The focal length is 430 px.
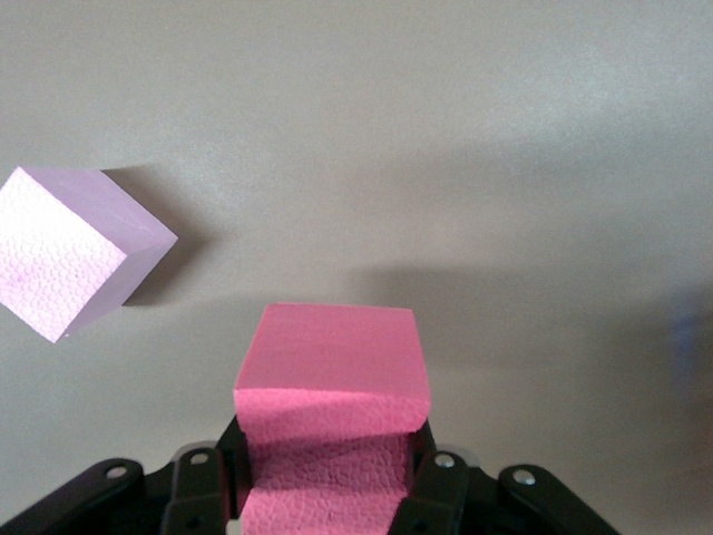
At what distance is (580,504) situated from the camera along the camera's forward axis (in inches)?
3.86

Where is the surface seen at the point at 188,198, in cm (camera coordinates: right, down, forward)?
(-10.1, -4.3, 25.4)

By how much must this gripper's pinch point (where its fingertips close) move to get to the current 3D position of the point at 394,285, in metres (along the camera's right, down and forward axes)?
(0.032, -0.054, 0.101)

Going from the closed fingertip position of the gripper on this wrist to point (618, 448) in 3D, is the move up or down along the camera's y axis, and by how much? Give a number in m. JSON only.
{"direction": "down", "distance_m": 0.057}

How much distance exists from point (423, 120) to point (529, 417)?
201 mm

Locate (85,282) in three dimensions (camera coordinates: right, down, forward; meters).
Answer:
(-0.128, 0.005, 0.199)

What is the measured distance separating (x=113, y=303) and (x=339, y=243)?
13.3 centimetres

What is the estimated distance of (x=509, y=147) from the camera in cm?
24.8

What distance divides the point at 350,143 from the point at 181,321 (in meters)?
0.151

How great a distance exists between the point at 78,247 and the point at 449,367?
0.215 m

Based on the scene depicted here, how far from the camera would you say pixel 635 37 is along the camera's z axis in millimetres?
235

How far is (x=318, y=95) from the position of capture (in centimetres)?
24.2

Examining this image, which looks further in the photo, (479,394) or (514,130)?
(479,394)

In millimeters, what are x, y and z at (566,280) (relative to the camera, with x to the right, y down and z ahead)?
(127, 5, 264)

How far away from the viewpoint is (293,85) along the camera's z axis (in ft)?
0.790

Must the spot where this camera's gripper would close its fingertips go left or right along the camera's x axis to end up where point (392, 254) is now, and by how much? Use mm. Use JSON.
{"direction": "right", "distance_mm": 30}

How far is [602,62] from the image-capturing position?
238mm

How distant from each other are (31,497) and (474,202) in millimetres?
357

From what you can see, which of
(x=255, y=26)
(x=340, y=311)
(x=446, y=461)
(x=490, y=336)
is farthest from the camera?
(x=490, y=336)

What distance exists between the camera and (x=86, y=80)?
0.240 m

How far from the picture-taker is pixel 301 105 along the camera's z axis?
24.3 centimetres

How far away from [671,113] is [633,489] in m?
0.246

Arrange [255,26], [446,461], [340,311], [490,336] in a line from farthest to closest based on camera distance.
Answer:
[490,336], [255,26], [340,311], [446,461]

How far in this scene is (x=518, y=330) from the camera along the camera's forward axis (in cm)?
27.1

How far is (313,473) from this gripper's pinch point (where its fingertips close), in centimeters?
3.3

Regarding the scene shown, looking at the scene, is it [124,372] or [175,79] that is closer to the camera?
[175,79]
